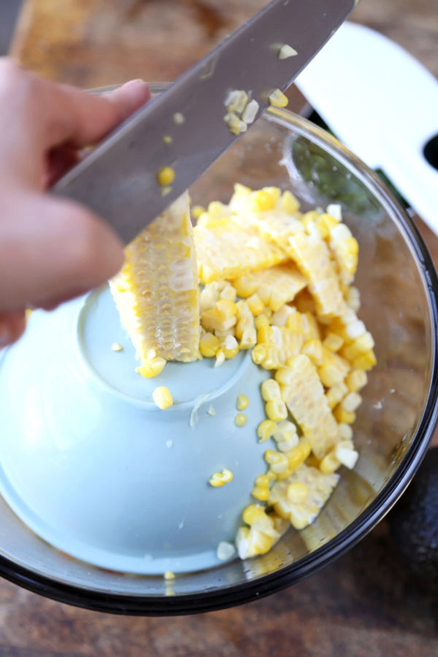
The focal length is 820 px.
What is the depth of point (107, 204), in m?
0.329
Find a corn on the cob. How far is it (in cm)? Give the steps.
Pixel: (161, 288)
Opposite edges: (160, 357), (178, 198)
Size in the image = √((178 − 160)² + (357 − 198)²) = 160 px
True size ≈ 8.0 cm
Depth = focal length × true size ÷ size in the image = 820 × 8.0 ÷ 160 = 41.0 cm
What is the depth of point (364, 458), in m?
0.534
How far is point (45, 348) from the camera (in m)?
0.491
